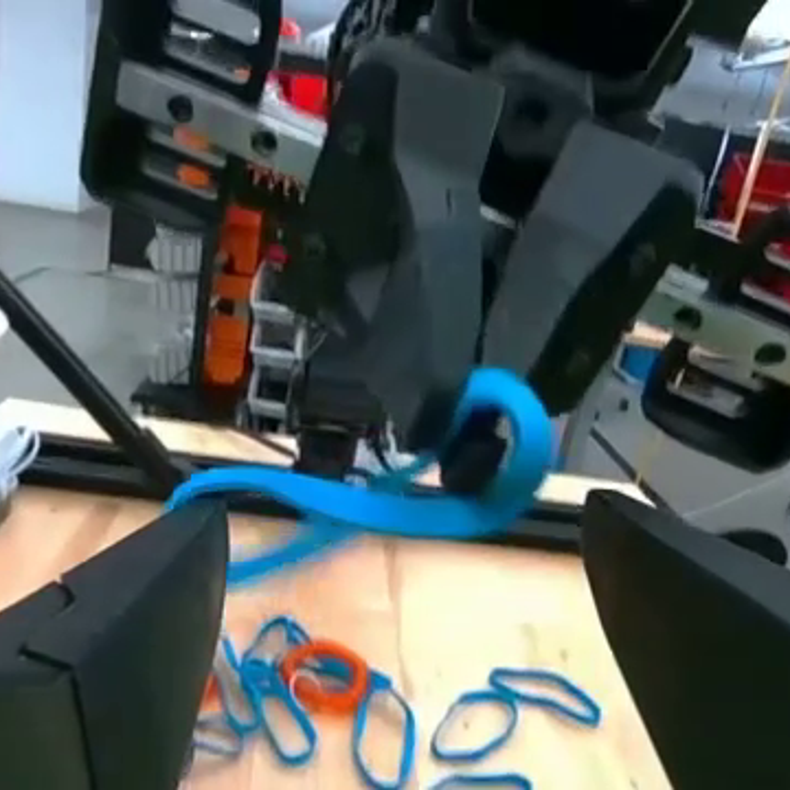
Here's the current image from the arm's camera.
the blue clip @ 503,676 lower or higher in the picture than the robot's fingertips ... Lower.
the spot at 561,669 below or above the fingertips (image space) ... Below.
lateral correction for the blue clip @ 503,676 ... Right.
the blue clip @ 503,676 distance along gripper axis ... 11.6 in.
